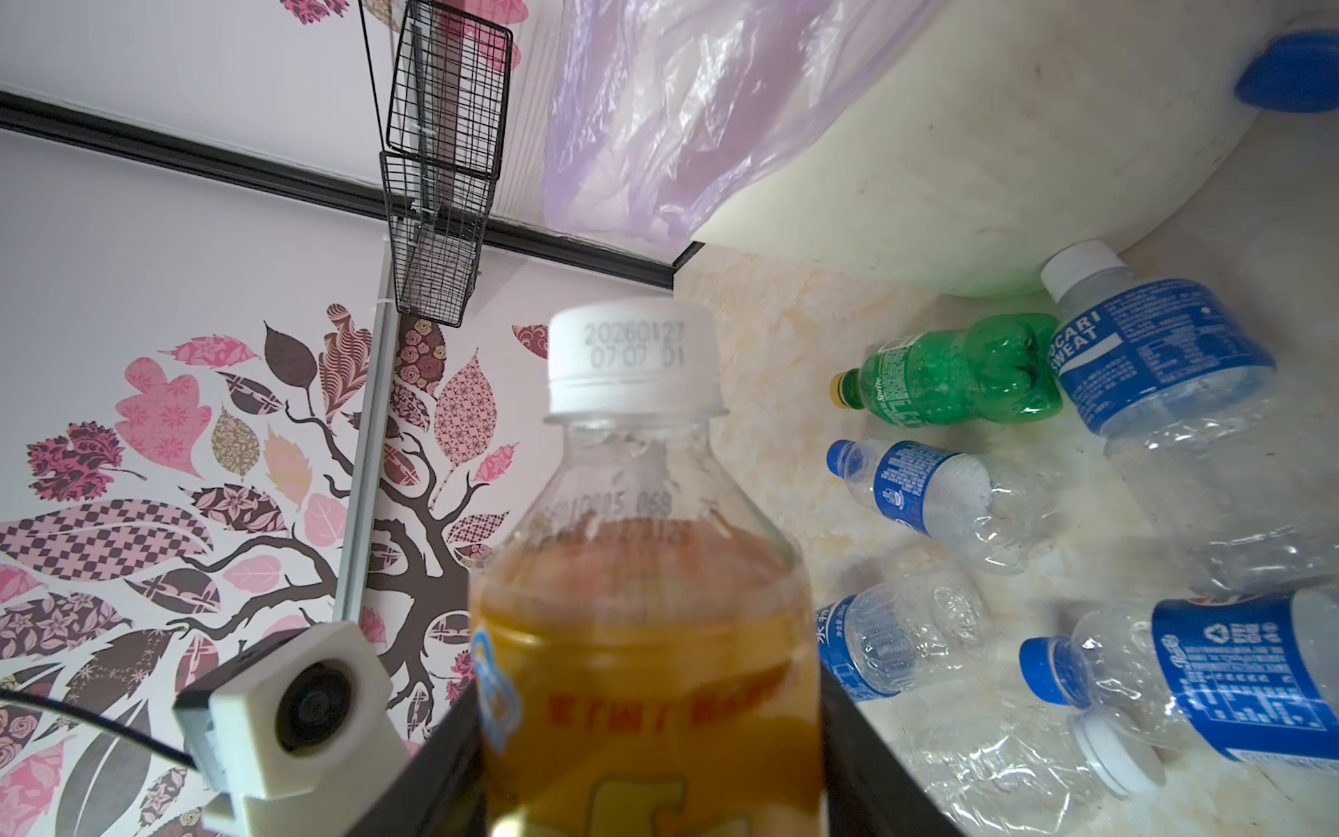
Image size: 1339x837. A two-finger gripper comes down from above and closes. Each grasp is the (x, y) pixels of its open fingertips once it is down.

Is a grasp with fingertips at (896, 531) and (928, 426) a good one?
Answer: Yes

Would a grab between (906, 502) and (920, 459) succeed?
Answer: No

